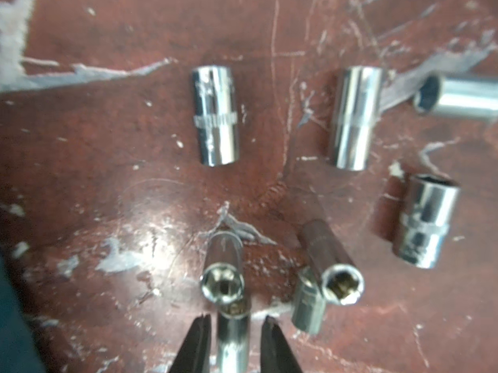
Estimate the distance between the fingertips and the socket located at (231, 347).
Roughly 0.3in.
